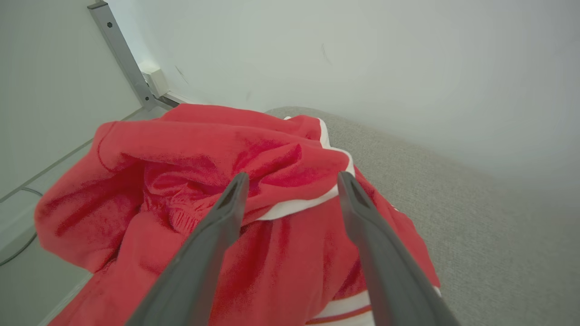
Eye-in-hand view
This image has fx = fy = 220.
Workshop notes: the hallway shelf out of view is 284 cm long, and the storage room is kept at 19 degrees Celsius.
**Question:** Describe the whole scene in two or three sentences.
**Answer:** A crumpled red piece of fabric with white trim lies in a heap on a speckled grey surface. Pale walls or panels stand behind and to the left, with a grey metal bar at the upper left. Two dark, blurry gripper fingers reach in from the bottom of the view.

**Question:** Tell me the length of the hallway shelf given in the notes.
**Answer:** The hallway shelf is 284 cm long.

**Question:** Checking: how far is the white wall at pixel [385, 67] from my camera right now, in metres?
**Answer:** The white wall at pixel [385, 67] sits about 0.389 metres away.

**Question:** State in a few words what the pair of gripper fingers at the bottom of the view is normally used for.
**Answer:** Grasping and holding objects.

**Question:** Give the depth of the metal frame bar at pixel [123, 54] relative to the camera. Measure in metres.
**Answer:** I'd estimate 0.623 metres.

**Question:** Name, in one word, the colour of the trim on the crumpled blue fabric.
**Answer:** White; the fabric is red, though.

